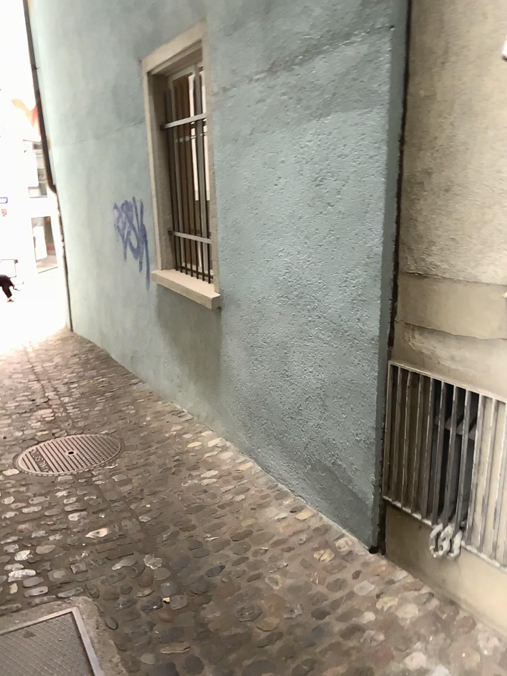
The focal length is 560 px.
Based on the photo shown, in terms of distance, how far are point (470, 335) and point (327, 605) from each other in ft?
3.95

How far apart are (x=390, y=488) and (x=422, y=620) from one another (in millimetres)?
510

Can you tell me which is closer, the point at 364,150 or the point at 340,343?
the point at 364,150

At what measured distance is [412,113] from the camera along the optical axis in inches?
79.4

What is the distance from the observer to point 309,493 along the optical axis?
9.73 feet

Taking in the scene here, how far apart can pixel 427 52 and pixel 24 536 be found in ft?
9.23

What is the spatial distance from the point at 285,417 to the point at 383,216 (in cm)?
136

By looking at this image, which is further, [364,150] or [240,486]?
[240,486]

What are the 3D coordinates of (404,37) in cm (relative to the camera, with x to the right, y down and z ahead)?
(54, -104, 200)

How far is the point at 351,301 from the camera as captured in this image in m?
2.39

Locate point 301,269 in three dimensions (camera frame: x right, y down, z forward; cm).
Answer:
(24, -30, 274)

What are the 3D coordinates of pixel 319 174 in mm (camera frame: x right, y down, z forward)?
(295, -688, 2473)

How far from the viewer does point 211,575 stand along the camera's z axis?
2.47 metres

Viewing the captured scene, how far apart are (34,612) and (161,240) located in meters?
3.04

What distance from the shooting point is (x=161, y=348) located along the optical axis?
4.91m

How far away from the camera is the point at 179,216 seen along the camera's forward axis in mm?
4379

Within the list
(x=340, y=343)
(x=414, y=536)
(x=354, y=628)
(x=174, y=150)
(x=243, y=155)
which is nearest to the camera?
(x=354, y=628)

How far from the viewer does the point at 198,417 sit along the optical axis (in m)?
4.37

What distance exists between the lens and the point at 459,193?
1.89 meters

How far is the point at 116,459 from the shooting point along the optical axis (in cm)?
375

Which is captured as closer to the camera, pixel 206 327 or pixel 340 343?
pixel 340 343

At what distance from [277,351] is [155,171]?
88.9 inches

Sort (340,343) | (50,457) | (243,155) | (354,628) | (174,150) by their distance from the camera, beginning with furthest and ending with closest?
(174,150) → (50,457) → (243,155) → (340,343) → (354,628)
